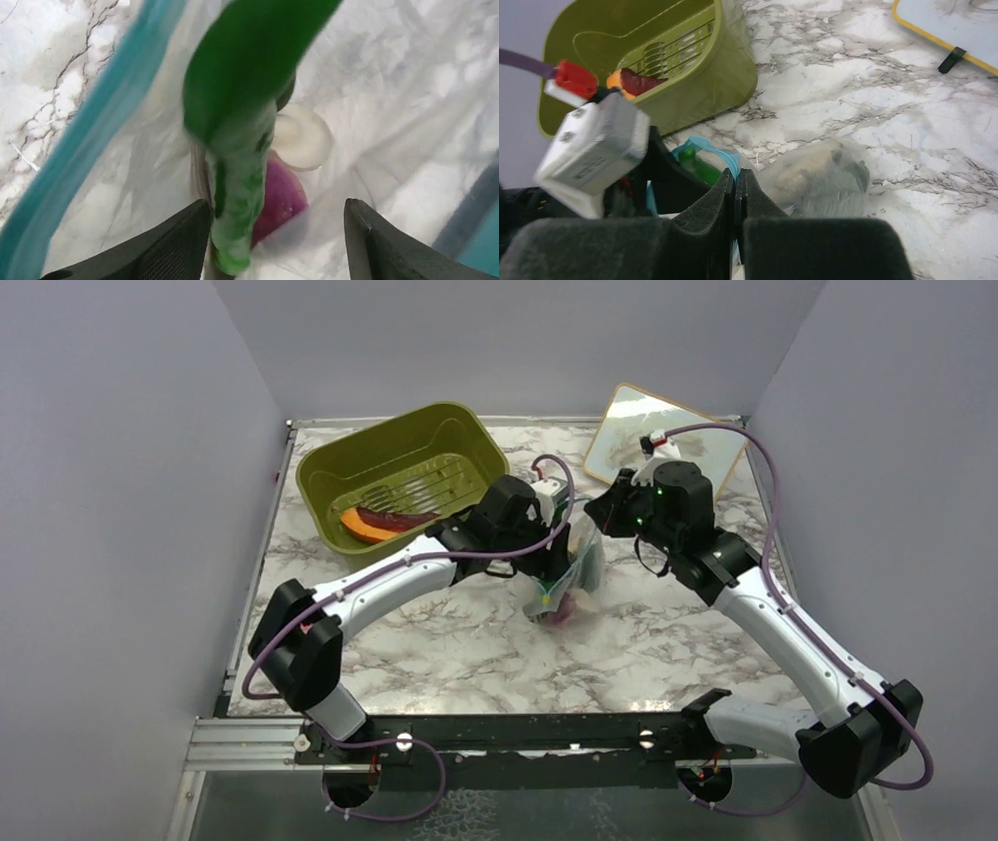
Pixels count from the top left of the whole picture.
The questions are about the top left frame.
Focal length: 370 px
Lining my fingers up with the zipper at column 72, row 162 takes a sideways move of 146 mm to the left.
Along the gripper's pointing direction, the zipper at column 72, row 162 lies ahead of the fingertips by 81 mm.
